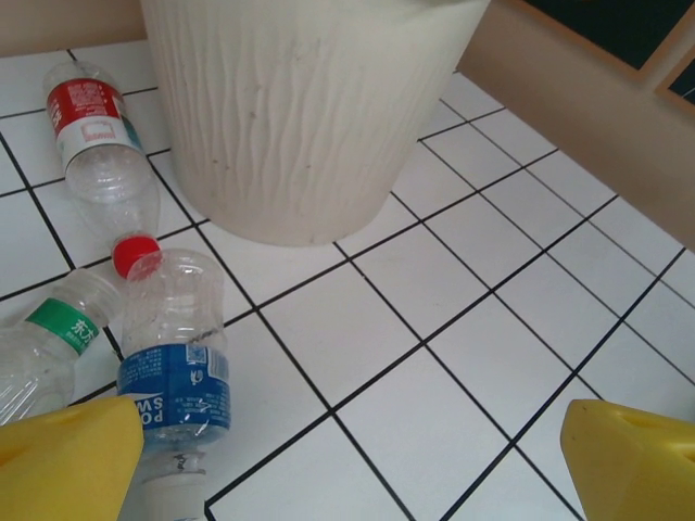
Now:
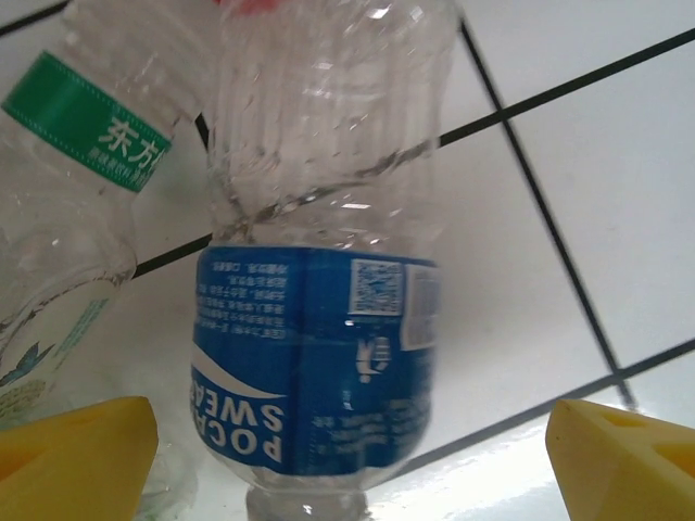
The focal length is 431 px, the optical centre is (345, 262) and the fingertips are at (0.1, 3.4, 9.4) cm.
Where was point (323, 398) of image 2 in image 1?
[178, 391]
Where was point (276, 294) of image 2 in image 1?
[157, 359]
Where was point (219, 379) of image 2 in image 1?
[135, 397]
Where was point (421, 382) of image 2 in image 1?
[221, 393]
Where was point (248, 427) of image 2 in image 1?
[147, 411]
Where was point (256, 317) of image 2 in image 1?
[150, 369]
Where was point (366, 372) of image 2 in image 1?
[194, 381]
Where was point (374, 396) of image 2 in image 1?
[198, 390]
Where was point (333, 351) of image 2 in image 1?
[181, 374]
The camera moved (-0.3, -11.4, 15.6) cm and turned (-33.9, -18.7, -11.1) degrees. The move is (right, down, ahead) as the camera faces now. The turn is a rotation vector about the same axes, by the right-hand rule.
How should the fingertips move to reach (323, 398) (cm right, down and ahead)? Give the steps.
Match in image 1: (178, 391)
Lens distortion: small
With the camera's turn undone = (178, 391) rotated by (33.9, 18.7, 11.1) degrees = (332, 108)
Disparity in y = 108 - 398 = -290 px
Pixels from centre = 108 - 262 = -154 px
Depth = (focal length · move down - pixels from centre · move ahead) / disparity = (431 · (-11.4) - (-154) · 15.6) / (-290) = (-4913.4 - (-2402.4)) / (-290) = -2511 / (-290) = 8.7 cm
Right of the camera = (x - centre x) · depth / focal length = (323 - 345) · 8.7 / 431 = -0.4 cm
Down from the camera = (y - centre y) · depth / focal length = (398 - 262) · 8.7 / 431 = 2.7 cm
Offset = (right, down, depth) - fingertips = (-0.4, 2.7, 8.7) - (0.1, 3.4, 9.4) = (-0.5, -0.7, -0.7) cm
Between the fingers? yes
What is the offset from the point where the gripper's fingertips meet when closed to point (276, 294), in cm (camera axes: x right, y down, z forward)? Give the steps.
Match in image 1: (157, 359)
Lens distortion: small
With the camera's turn undone = (157, 359) rotated by (33.9, 18.7, 11.1) degrees = (315, 72)
Disparity in y = 72 - 294 = -222 px
Pixels from centre = 72 - 262 = -190 px
Depth = (focal length · move down - pixels from centre · move ahead) / disparity = (431 · (-11.4) - (-190) · 15.6) / (-222) = (-4913.4 - (-2964)) / (-222) = -1949.4 / (-222) = 8.8 cm
Right of the camera = (x - centre x) · depth / focal length = (276 - 345) · 8.8 / 431 = -1.4 cm
Down from the camera = (y - centre y) · depth / focal length = (294 - 262) · 8.8 / 431 = 0.7 cm
Offset = (right, down, depth) - fingertips = (-1.4, 0.7, 8.8) - (0.1, 3.4, 9.4) = (-1.5, -2.7, -0.6) cm
Between the fingers? no
